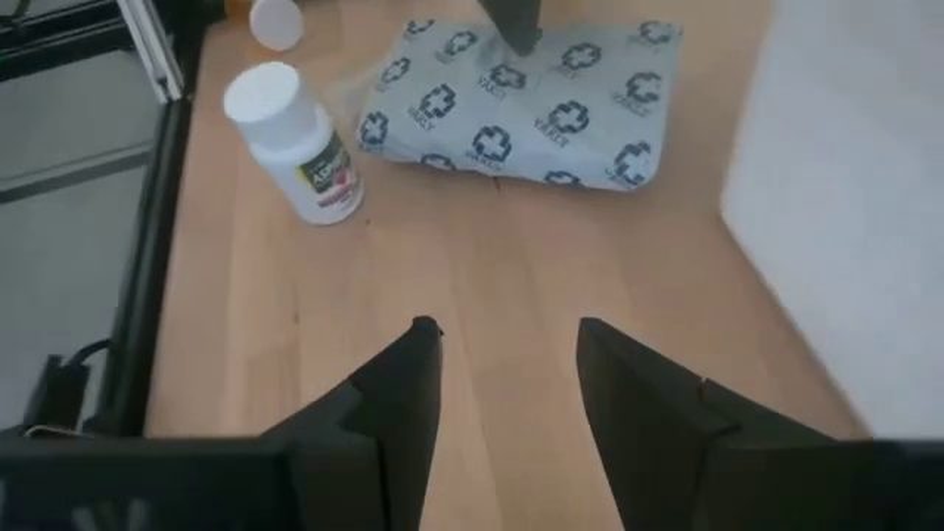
If a flashlight at the pack were aimed straight at the white bottle at <297, 140>, which way across the photo would its beam point, left or right?
left
Imagine showing someone this image flipped left-to-right; which object would they see farther left, the pack or the white bottle at <297, 140>?
the pack
